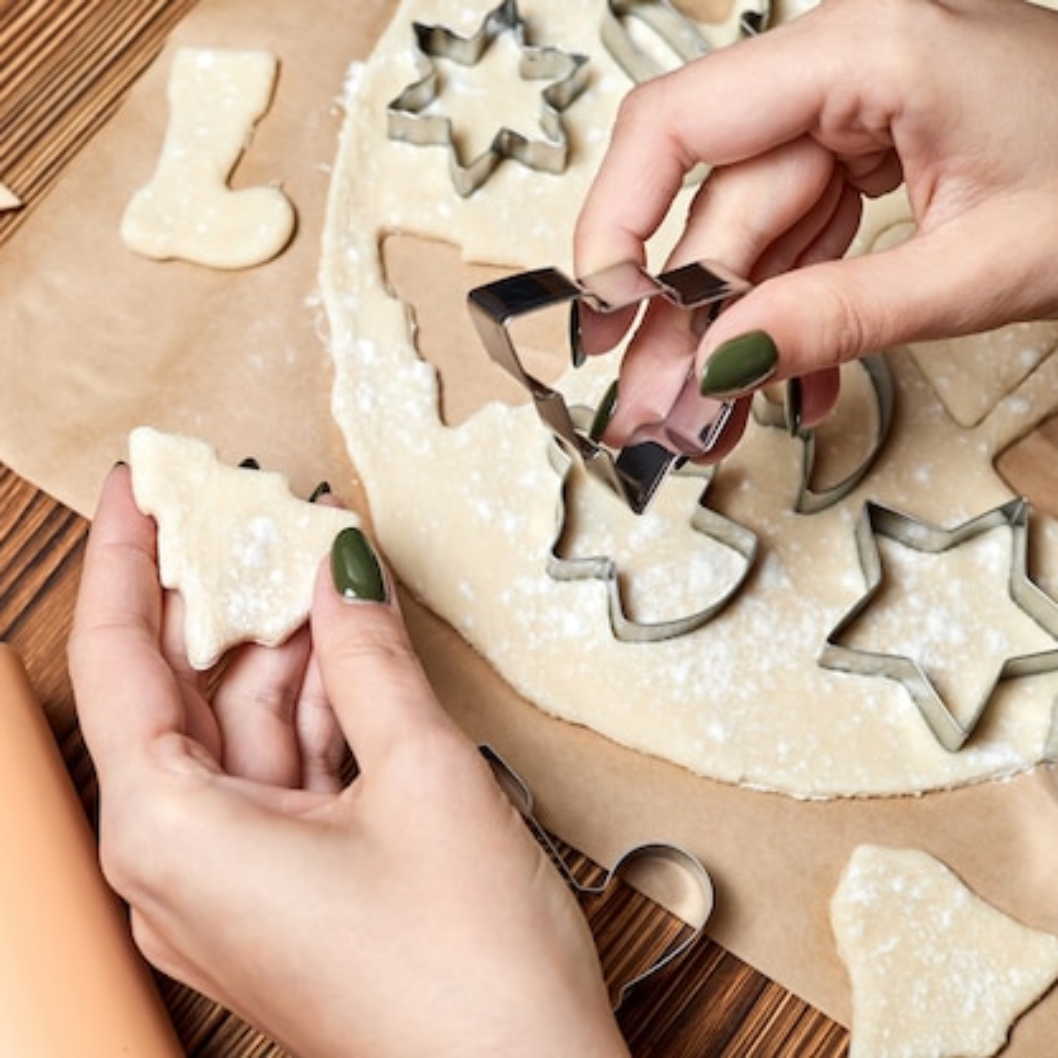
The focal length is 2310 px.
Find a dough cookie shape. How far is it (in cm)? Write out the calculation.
Pixel: (229, 544)
Opposite edges: (148, 427), (290, 633)
Apparent size = sqrt((290 - 148)^2 + (633 - 427)^2) = 250 px
Physical size ≈ 6.1 cm
Distance from the camera = focal length * physical size / apparent size = 2310 * 6.1 / 250 = 56.4 cm
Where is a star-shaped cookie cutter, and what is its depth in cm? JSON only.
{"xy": [912, 666], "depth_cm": 58.2}
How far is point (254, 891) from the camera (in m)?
0.49
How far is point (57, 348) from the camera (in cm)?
63.2
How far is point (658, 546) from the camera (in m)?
0.60
